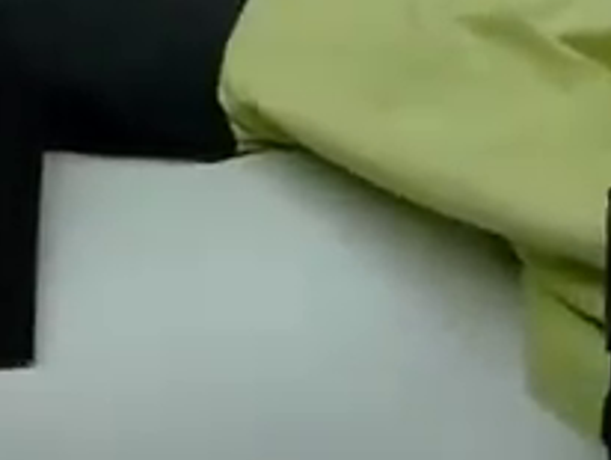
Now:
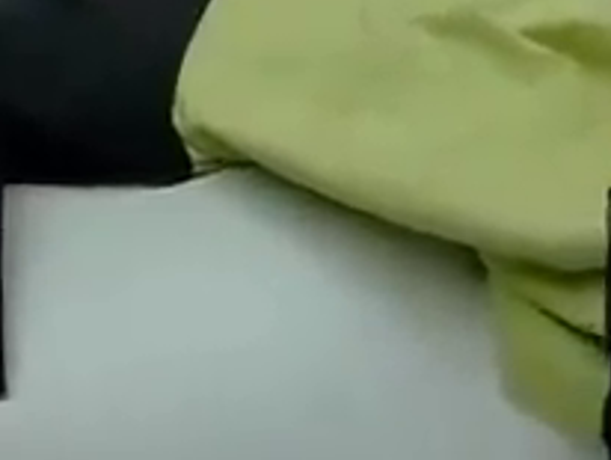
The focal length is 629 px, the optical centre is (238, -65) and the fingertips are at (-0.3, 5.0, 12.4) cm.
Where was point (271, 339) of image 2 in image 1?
[306, 320]
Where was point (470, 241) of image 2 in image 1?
[506, 234]
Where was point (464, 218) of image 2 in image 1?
[501, 211]
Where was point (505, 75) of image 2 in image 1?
[543, 78]
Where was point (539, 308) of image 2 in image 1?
[568, 305]
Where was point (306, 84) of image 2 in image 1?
[351, 72]
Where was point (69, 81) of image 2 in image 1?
[117, 52]
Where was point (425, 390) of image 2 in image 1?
[451, 380]
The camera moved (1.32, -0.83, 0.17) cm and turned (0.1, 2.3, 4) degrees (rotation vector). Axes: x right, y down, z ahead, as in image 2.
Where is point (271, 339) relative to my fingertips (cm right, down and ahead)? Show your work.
Same point in image 1: (306, 320)
Lens distortion: too large to triangulate
Depth by eye ≈ 17.7 cm
Right of the camera ≈ 1.1 cm
Down from the camera ≈ 13.4 cm
Offset = (right, down, depth) - fingertips = (1.1, 13.4, 17.7) - (-0.3, 5.0, 12.4) = (1.4, 8.4, 5.3) cm
Between the fingers? no
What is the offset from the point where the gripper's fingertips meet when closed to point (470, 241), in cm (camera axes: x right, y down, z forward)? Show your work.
Same point in image 1: (506, 234)
Lens distortion: large, but it mostly cancels out here
Without the rotation = (506, 234) rotated by (-0.1, -2.3, -4) degrees = (497, 212)
Disparity in y = 212 - 241 = -29 px
Pixels from centre = 212 - (-65) = 277 px
Depth = (focal length · move down - pixels from centre · move ahead) / disparity = (629 · (-0.83) - 277 · 0.17) / (-29) = (-522.07 - 47.09) / (-29) = -569.16 / (-29) = 19.6 cm
Right of the camera ≈ 8.3 cm
Down from the camera ≈ 11.1 cm
Offset = (right, down, depth) - fingertips = (8.3, 11.1, 19.6) - (-0.3, 5.0, 12.4) = (8.6, 6.1, 7.2) cm
Between the fingers? no
